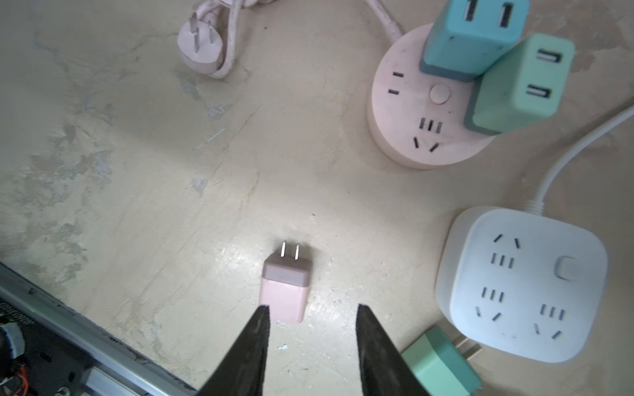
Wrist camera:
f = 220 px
(1) Direction in the image for moving the green adapter @ column 445, row 374 to the plug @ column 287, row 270? Answer up or down. Format: JSON
Solution: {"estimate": "up"}
(2) Based on the image, should the gripper go right or left to steer clear of the teal adapter @ column 518, row 91? Format: JSON
Solution: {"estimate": "left"}
(3) Moving the teal adapter @ column 518, row 91 toward the plug: is that a move to the left or to the right in this view? Format: JSON
Solution: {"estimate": "left"}
(4) Relative to the plug, is the teal adapter @ column 518, row 91 closer to or farther from the camera? Format: JSON
Solution: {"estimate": "closer"}
(5) Should the robot move its gripper left or right to get away from the green adapter @ column 445, row 374? Format: JSON
Solution: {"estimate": "left"}
(6) With respect to the picture, does the teal adapter @ column 518, row 91 head down or up to reach the plug? Format: JSON
Solution: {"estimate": "down"}
